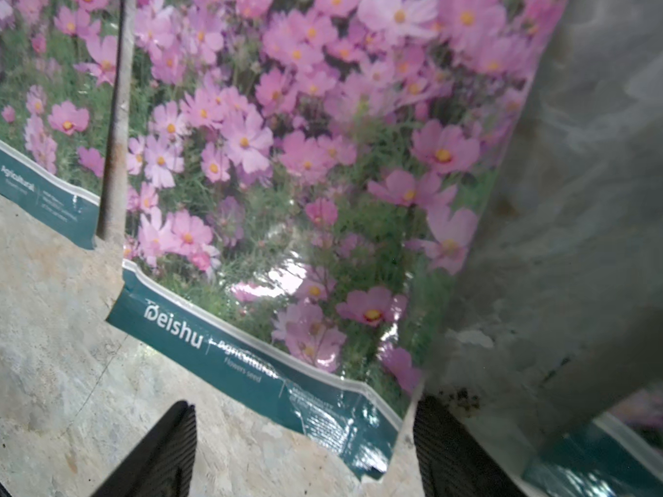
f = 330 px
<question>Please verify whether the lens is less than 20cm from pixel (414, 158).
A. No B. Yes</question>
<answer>B</answer>
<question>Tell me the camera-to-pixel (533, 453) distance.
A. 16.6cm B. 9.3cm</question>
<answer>B</answer>
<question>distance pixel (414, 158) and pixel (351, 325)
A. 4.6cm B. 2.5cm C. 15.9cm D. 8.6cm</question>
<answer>A</answer>
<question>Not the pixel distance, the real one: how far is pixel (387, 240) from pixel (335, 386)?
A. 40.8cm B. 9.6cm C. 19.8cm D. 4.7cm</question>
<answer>D</answer>
